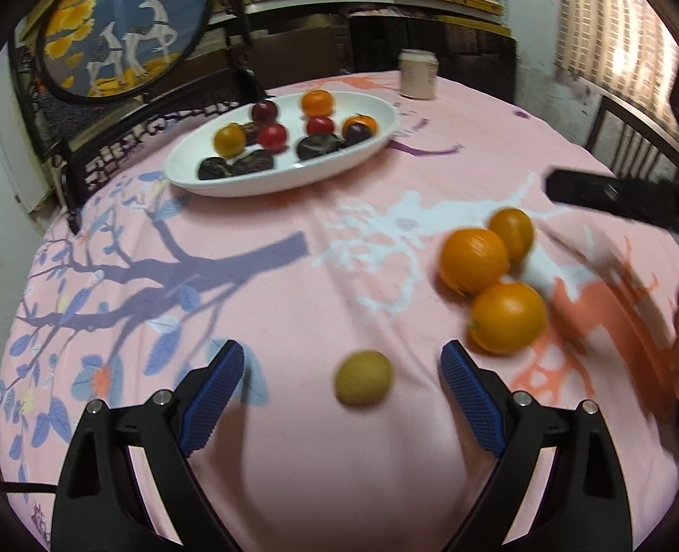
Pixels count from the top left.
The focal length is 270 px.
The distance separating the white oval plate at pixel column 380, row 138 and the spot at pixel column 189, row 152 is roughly 22.3 cm.
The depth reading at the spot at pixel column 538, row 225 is 17.4 cm.
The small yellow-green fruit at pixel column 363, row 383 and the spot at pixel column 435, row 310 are 6.2 cm apart.
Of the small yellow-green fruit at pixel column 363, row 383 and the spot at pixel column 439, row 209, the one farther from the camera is the spot at pixel column 439, row 209.
